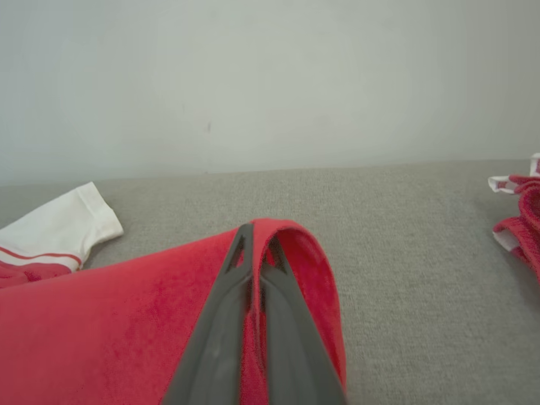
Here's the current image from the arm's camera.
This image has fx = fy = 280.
Please report the distance between the lens and point [272, 22]. (in centimetres) It's 33.5 centimeters away.
What distance is point [72, 62] from the camera at, in centimetres? It's roughly 38.1 centimeters from the lens.
Not the pixel distance, the real one: how far is point [28, 275] from point [72, 62], in centimetres? Around 33.6 centimeters, point to point.
Hey, which is nearer the camera, point [435, 226] or point [513, 148]? point [435, 226]
What distance is point [28, 275] from the camera at, in centimetres? Close to 19.2 centimeters.
From the camera, how far is point [382, 342], in centimetres? I'd estimate 15.5 centimeters.
Estimate, in the real 3D scene, the distance from point [435, 226] to point [513, 148]. (in centimetres) Around 32.0 centimeters.
How far is point [409, 131] from me, looking through this camera, in centimetres? 40.9 centimeters, roughly.
